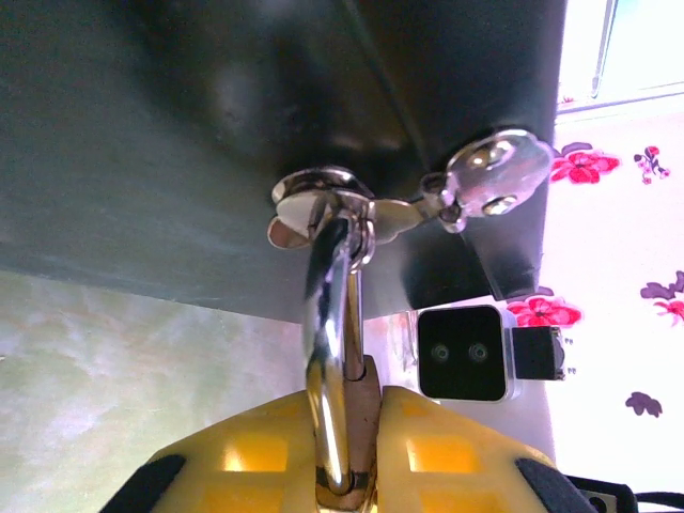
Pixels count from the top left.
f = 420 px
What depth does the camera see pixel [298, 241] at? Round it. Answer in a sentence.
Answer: I'd estimate 0.09 m.
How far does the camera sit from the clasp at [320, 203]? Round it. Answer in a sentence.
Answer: Its depth is about 0.07 m.
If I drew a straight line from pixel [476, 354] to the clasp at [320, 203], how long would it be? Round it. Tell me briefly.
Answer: roughly 0.14 m
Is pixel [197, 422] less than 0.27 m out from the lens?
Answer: yes
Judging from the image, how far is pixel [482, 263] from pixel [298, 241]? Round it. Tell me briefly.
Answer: About 0.06 m.
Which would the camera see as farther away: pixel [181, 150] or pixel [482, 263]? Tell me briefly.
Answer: pixel [482, 263]
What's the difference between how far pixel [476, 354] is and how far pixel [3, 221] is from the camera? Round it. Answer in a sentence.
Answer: The gap is 0.11 m.
